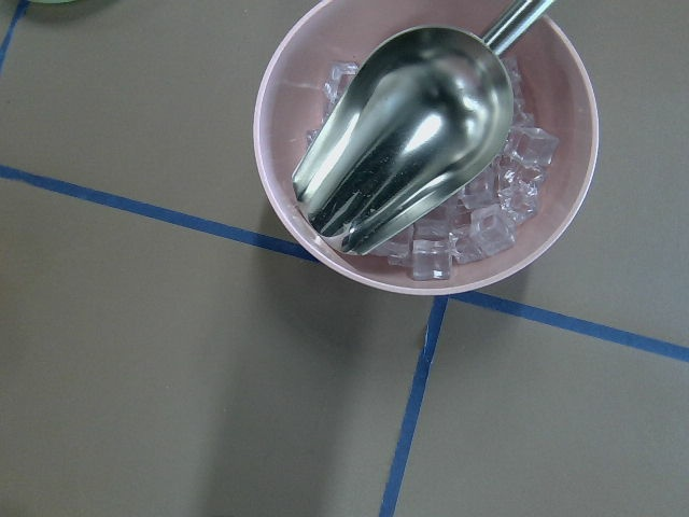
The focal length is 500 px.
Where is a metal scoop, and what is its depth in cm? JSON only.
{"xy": [420, 123], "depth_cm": 30.5}
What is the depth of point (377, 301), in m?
0.372
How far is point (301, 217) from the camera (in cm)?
31.3
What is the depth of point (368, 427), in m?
0.360
